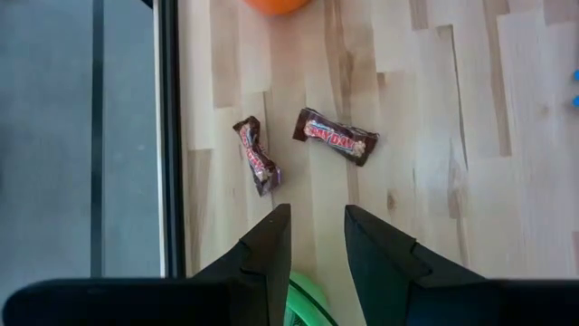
Q: Is the brown candy bar at column 350, row 140 still farther away than 20 inches along the line the tool tip is pointing?
A: No
Q: Does the direction the gripper faces take it within 1 inch of the brown candy bar at column 350, row 140?
A: No
